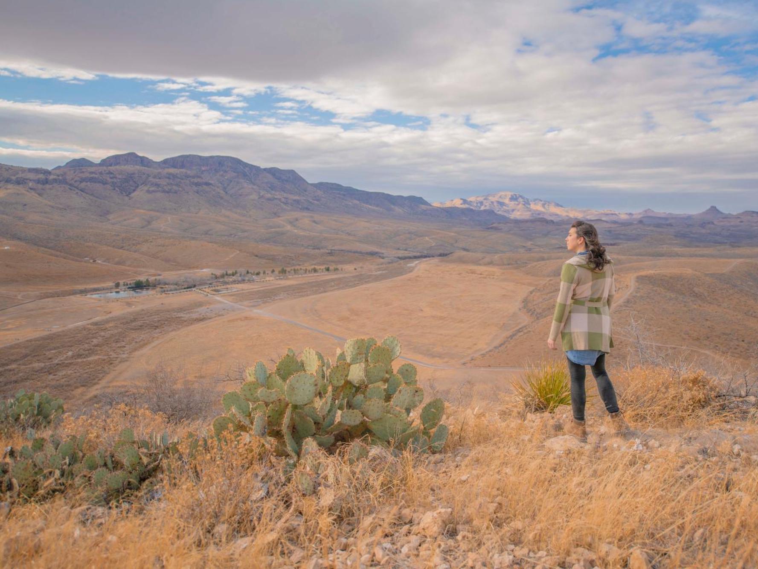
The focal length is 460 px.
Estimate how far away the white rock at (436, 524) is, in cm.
294.5
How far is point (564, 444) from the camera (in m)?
4.238
